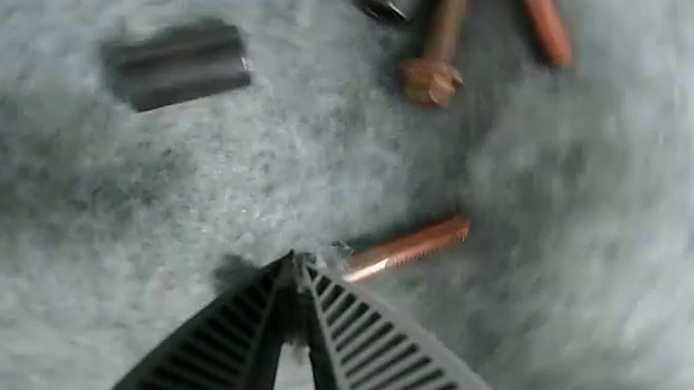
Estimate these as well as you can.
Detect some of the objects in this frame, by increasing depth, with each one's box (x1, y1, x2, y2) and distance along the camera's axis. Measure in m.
- black metal cylinder: [104, 22, 251, 111]; 0.151 m
- copper bolt: [344, 216, 470, 282]; 0.171 m

